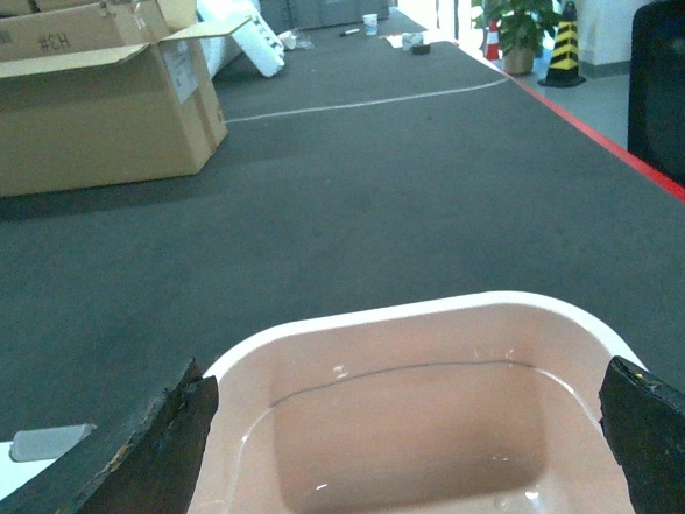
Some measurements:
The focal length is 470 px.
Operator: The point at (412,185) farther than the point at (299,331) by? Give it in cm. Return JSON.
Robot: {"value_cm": 52.0}
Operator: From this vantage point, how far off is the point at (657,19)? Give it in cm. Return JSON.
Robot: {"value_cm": 101.5}
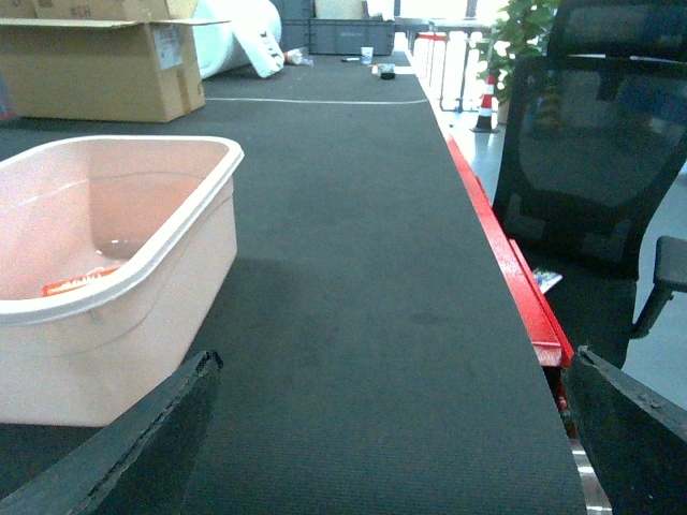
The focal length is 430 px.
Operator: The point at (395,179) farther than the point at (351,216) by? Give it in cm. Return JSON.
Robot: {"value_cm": 14.7}
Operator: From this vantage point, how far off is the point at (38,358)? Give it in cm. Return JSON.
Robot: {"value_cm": 26.2}
